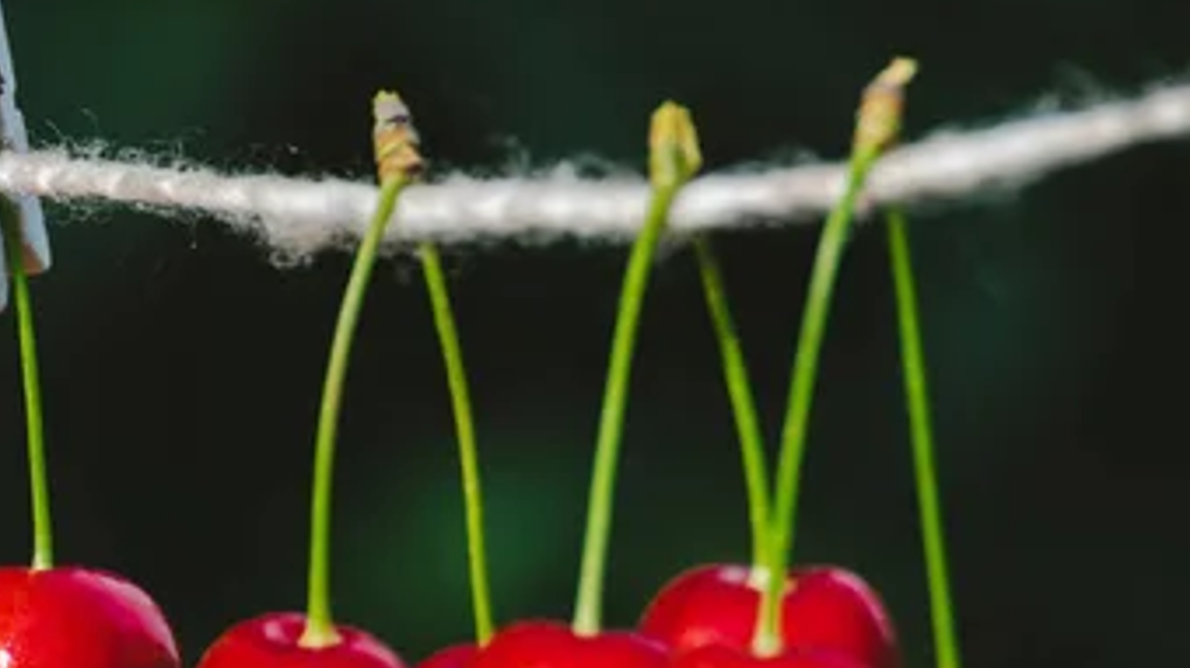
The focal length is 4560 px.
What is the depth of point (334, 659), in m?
0.38
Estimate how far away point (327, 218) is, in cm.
37.3
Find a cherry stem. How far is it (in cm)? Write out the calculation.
Position in the image: (817, 334)
Edges: (754, 648), (894, 61)
Size in pixels = √((894 - 754)² + (648 - 61)²) = 603 px
Physical size ≈ 4.6 cm
Distance from the camera = focal length × physical size / size in pixels = 4560 × 4.6 / 603 = 34.8 cm
